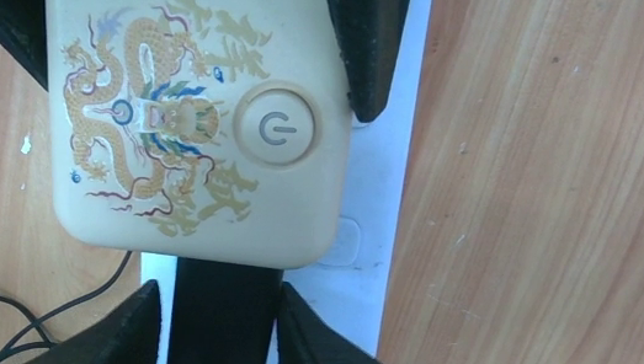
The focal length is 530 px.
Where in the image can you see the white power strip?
(381,185)

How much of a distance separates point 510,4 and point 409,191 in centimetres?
6.6

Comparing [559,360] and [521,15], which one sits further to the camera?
[559,360]

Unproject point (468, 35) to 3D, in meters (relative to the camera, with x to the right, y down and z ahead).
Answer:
(0.045, -0.046, 0.181)

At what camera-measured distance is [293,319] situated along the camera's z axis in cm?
11.1

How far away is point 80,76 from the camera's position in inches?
3.57

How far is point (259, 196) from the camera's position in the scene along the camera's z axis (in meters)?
0.097

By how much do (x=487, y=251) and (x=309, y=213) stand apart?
118mm

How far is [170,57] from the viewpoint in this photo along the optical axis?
90 mm

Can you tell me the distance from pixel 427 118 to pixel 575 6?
0.177 feet

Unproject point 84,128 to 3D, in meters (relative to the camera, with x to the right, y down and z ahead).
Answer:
(-0.044, -0.010, 0.093)

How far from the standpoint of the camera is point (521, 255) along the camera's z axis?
0.654 ft

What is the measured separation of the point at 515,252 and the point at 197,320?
0.124 m

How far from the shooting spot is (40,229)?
18.6cm

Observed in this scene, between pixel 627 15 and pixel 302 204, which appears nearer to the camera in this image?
pixel 302 204

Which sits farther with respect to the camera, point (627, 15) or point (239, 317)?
point (627, 15)

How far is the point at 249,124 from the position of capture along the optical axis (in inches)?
3.67

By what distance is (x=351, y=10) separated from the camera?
0.073 meters

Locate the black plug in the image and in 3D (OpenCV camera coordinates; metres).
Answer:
(218, 300), at (-0.025, 0.028, 0.123)
